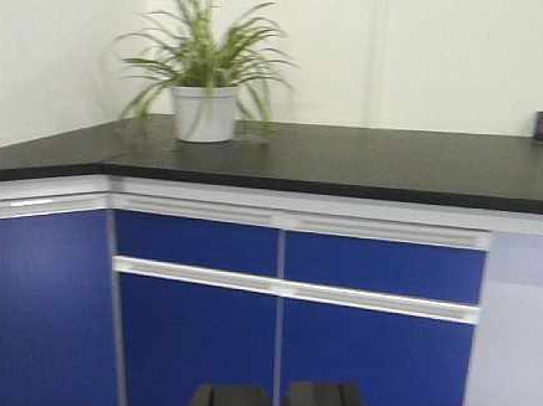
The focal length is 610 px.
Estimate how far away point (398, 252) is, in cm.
117.6
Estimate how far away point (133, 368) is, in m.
1.478
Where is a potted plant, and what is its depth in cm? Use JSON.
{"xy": [218, 80], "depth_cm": 145.9}
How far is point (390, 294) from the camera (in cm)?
121.0
